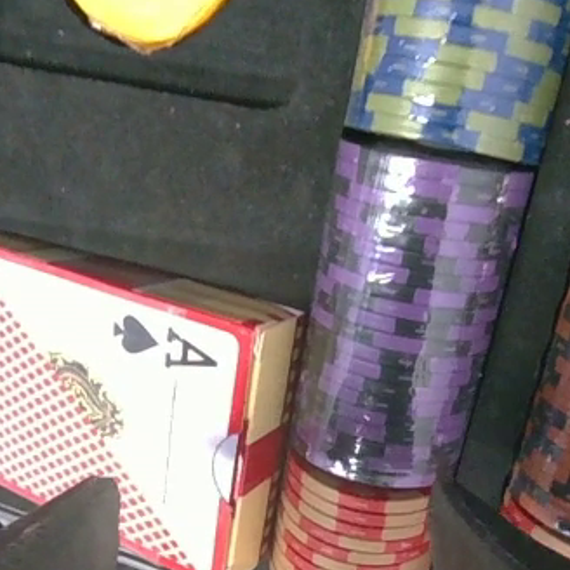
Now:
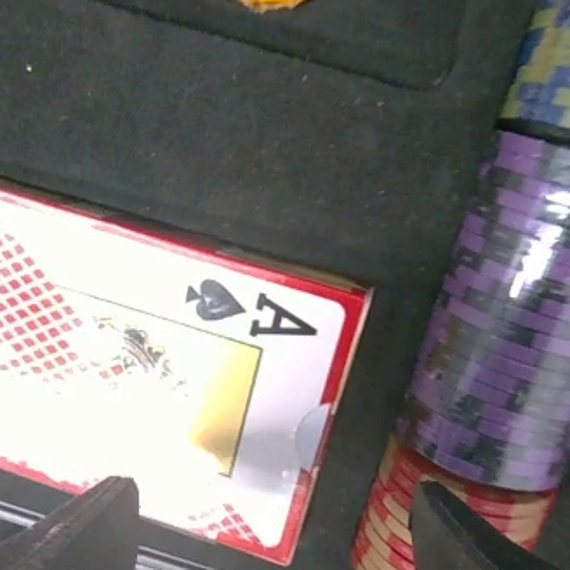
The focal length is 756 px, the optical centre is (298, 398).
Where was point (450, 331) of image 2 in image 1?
[311, 333]
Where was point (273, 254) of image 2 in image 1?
[170, 272]
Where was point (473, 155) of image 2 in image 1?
[325, 164]
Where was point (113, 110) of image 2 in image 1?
[28, 155]
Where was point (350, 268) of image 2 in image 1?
[235, 281]
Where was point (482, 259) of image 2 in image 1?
[328, 264]
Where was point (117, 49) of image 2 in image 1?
[25, 102]
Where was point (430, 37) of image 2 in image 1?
[293, 57]
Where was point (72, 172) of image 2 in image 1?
[4, 211]
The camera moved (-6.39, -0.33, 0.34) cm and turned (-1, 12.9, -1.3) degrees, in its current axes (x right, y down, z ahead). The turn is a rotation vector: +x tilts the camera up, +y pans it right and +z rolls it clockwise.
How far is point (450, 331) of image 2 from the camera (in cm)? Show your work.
Match in image 1: (311, 333)
Lens distortion: small
Corrected for the turn = (311, 333) rotated by (1, -12.9, 1.3) degrees = (140, 316)
Shift in x = 140 - 450 = -310 px
Pixels from centre = 140 - 298 = -158 px
Depth = (focal length * move right - pixels from centre * move ahead) / shift = (756 * (-6.39) - (-158) * 0.34) / (-310) = (-4830.84 - (-53.72)) / (-310) = -4777.12 / (-310) = 15.4 cm
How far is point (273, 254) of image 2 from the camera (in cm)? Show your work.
Match in image 1: (170, 272)
Lens distortion: small
Corrected for the turn = (170, 272) rotated by (1, -12.9, 1.3) degrees = (-13, 244)
Shift in x = -13 - 273 = -286 px
Pixels from centre = -13 - 298 = -311 px
Depth = (focal length * move right - pixels from centre * move ahead) / shift = (756 * (-6.39) - (-311) * 0.34) / (-286) = (-4830.84 - (-105.74)) / (-286) = -4725.1 / (-286) = 16.5 cm
